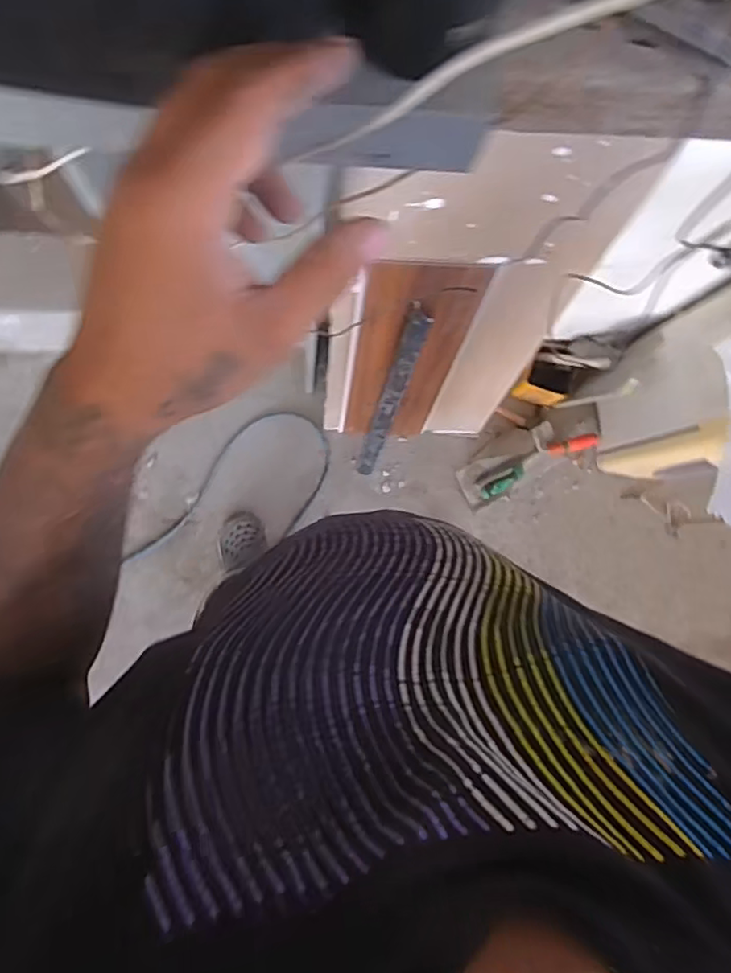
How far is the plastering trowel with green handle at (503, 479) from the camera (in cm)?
154.1
